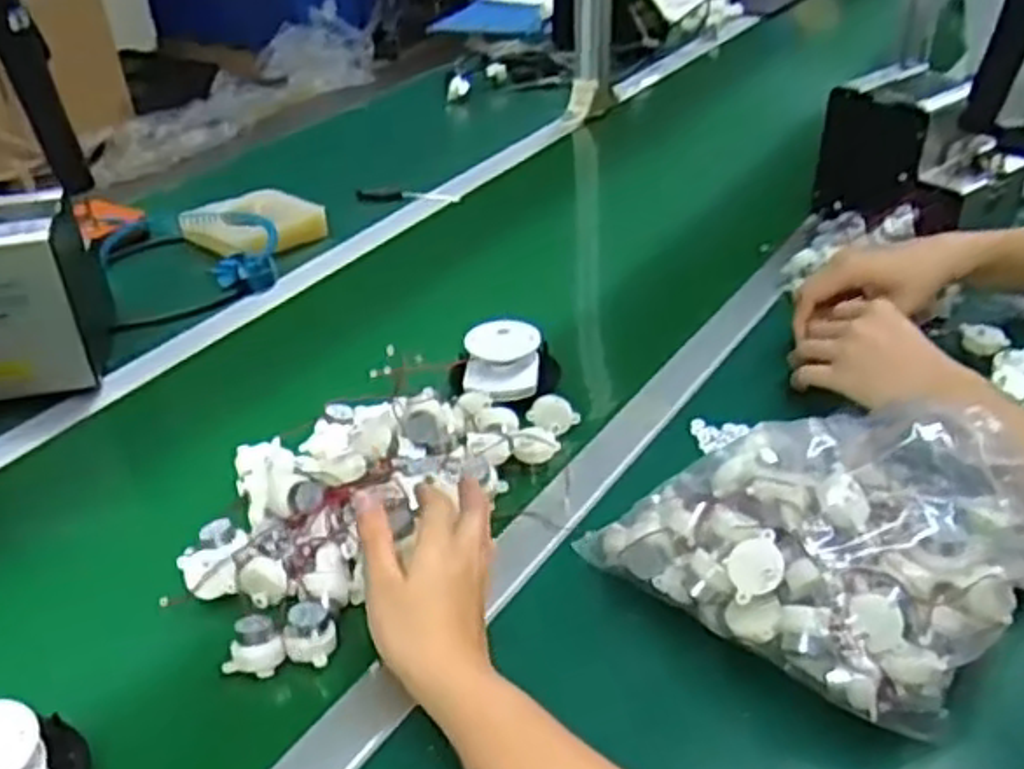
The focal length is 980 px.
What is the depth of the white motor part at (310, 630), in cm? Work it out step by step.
Edges: (315, 600), (315, 668)
Physical size ~ 4.2 cm
Size in the image = 668 - 600 = 68 px
Distance from the camera = focal length * physical size / size in the image = 980 * 4.2 / 68 = 60.5 cm
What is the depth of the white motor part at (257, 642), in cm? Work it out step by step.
Edges: (255, 612), (255, 678)
Physical size ~ 4.1 cm
Size in the image = 678 - 612 = 66 px
Distance from the camera = focal length * physical size / size in the image = 980 * 4.1 / 66 = 60.9 cm
